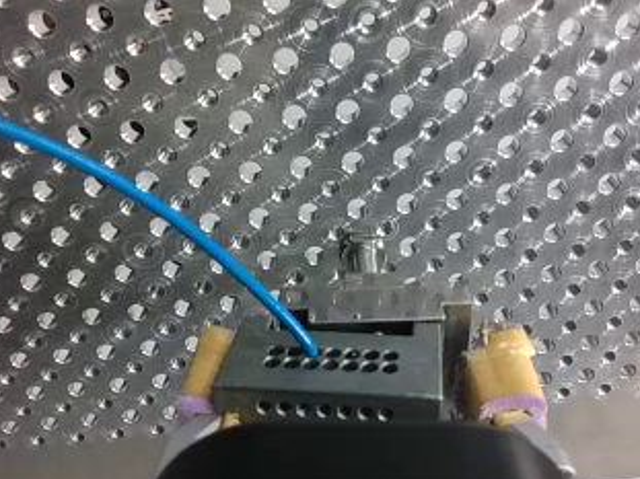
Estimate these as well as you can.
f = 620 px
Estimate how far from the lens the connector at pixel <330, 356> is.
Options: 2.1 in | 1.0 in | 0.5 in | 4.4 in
4.4 in
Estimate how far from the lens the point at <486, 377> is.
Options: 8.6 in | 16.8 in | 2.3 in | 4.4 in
4.4 in
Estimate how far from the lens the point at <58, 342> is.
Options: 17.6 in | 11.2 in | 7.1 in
11.2 in
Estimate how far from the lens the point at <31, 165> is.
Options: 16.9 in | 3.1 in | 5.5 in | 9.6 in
9.6 in
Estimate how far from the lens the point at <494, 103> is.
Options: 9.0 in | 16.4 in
9.0 in
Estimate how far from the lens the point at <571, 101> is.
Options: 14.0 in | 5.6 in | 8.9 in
8.9 in
